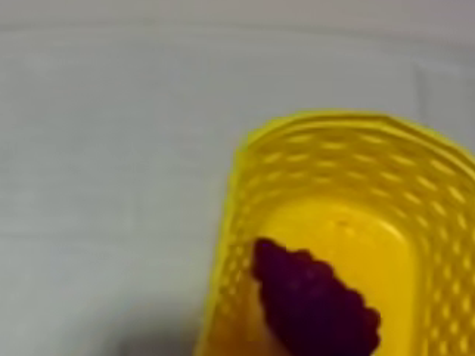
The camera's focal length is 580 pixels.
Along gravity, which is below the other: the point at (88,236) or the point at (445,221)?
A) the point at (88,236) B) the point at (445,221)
A
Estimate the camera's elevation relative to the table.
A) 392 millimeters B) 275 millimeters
A
